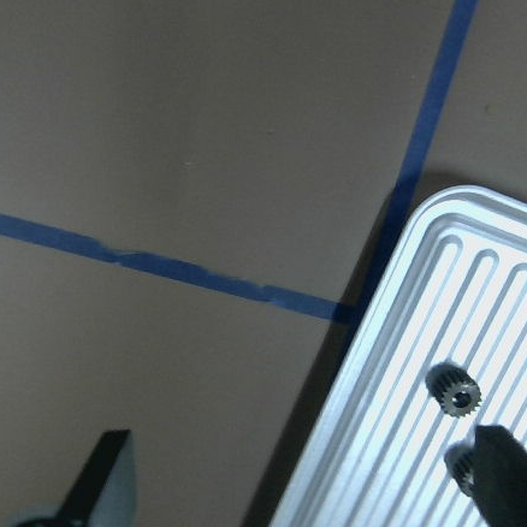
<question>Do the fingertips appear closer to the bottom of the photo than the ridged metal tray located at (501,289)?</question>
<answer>yes</answer>
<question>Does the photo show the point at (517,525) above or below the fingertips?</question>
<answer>below</answer>
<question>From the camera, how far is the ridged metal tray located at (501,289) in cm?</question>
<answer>27.6</answer>
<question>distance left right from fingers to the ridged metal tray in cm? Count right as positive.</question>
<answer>10.7</answer>
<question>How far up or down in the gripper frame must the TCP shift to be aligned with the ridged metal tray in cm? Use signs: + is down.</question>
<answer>-2.1</answer>
